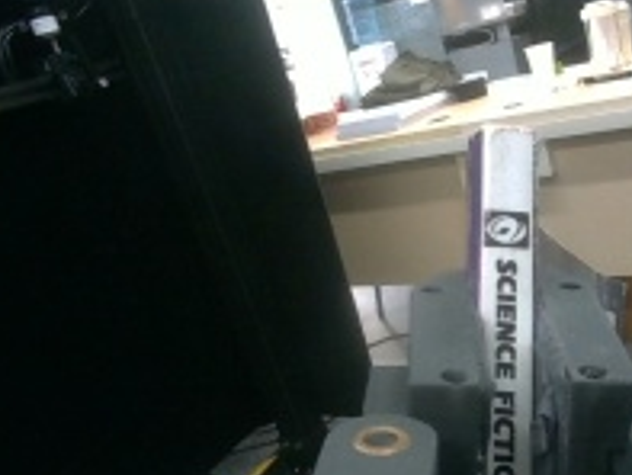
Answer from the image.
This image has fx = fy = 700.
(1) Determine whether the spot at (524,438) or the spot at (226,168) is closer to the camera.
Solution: the spot at (524,438)
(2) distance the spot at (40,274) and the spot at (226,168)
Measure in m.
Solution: 0.41 metres
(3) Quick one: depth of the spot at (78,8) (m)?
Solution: 1.40 metres
